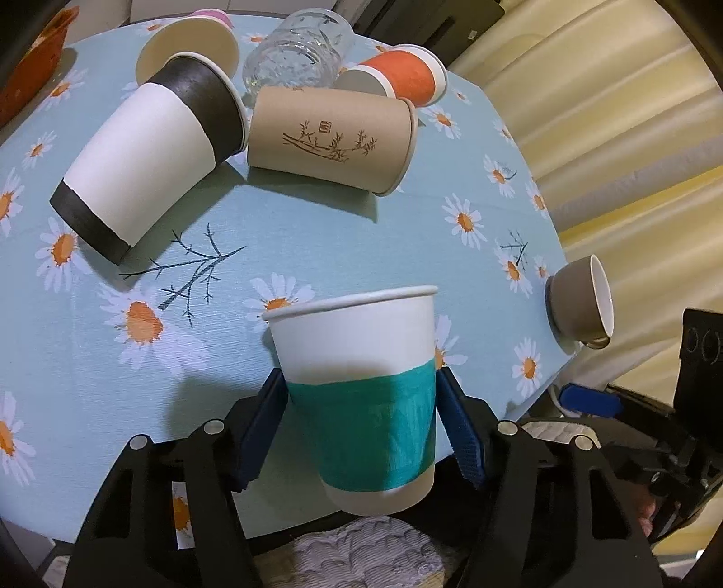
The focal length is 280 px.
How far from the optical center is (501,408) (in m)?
0.206

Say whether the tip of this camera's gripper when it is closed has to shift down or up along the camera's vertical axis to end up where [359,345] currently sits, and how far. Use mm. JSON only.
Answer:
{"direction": "up", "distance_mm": 22}

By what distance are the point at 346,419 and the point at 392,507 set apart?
0.161 feet

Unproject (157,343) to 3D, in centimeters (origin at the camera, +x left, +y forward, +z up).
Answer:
(10.1, 10.9, -2.0)

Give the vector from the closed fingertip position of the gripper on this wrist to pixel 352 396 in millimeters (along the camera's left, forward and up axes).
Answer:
(3, -44, 4)

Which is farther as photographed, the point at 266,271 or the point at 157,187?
the point at 266,271

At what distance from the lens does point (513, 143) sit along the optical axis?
1.209 ft

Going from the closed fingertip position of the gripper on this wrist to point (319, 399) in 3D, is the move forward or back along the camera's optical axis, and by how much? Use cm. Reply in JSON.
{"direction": "back", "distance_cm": 4.0}

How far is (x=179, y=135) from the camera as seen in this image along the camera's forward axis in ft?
0.268

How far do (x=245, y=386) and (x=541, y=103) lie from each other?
110.7 centimetres

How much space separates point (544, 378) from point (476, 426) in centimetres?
23.7

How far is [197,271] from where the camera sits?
0.126 m

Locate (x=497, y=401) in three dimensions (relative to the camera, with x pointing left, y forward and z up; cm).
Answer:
(-11.3, 20.5, -8.3)

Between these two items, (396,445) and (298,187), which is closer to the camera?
(396,445)

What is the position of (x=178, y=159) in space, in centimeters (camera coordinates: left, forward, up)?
(7.9, 8.9, 6.1)

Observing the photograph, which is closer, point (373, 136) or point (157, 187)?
point (157, 187)

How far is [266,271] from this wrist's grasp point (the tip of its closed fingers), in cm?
7.5

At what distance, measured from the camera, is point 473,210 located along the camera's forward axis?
0.247 m

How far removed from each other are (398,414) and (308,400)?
1.24 inches

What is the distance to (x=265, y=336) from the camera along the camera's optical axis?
136 mm

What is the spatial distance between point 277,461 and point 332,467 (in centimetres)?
4.6

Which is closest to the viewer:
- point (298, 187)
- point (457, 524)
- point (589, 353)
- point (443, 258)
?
point (298, 187)

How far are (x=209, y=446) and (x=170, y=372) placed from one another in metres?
0.066

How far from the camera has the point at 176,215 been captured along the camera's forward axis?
12.5 centimetres

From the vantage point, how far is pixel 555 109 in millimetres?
589

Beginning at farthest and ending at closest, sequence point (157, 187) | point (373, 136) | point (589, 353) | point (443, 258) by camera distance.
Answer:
1. point (589, 353)
2. point (443, 258)
3. point (373, 136)
4. point (157, 187)

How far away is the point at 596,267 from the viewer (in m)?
0.260
